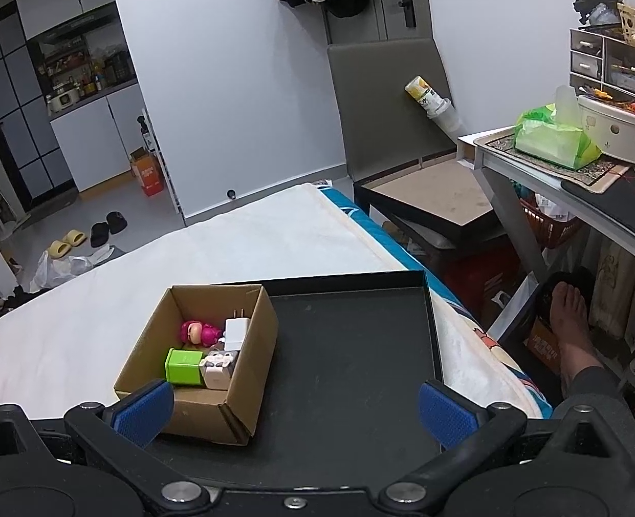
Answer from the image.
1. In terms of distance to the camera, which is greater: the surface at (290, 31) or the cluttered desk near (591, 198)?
The surface at (290, 31)
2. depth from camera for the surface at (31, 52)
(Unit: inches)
85.7 inches
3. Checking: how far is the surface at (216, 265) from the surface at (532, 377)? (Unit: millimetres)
738 millimetres
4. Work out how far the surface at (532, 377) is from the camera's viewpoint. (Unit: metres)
0.741 metres
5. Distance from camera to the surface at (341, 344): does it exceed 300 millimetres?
Yep
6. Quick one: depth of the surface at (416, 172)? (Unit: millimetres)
1003 millimetres
